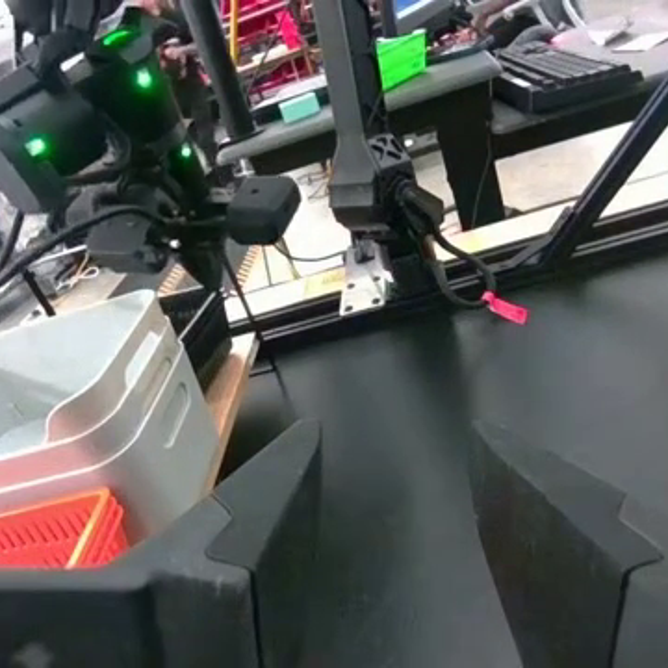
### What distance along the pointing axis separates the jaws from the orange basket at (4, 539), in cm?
Looks like 19.1 cm.

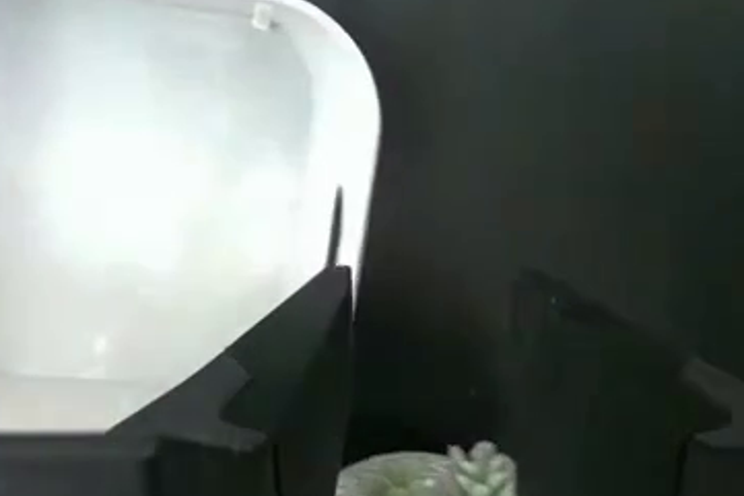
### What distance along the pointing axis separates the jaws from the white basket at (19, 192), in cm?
Looks like 9.6 cm.

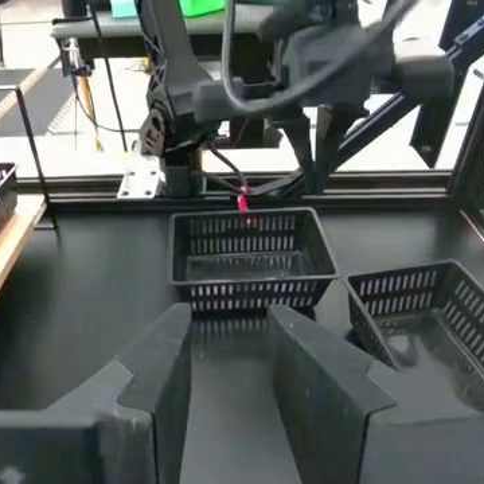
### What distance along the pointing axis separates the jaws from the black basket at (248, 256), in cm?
Looks like 36.3 cm.

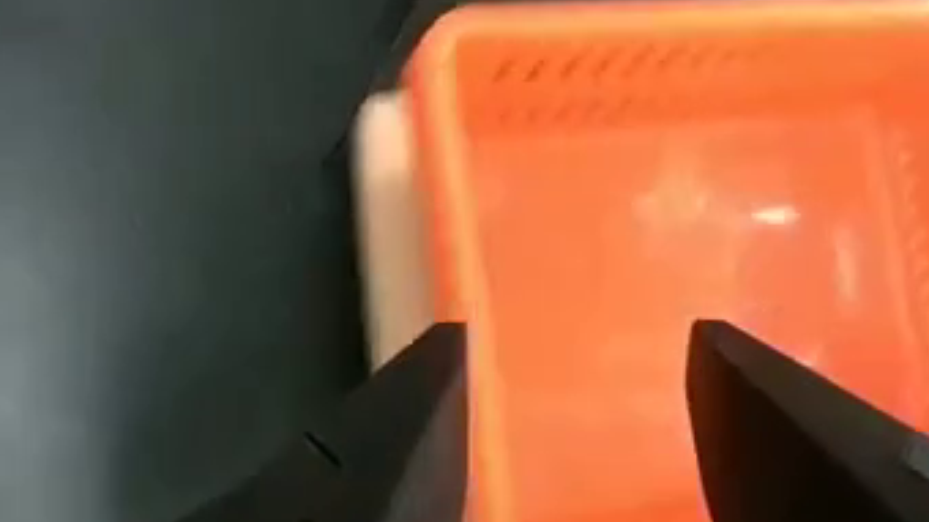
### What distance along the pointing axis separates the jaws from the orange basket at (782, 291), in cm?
Looks like 12.6 cm.

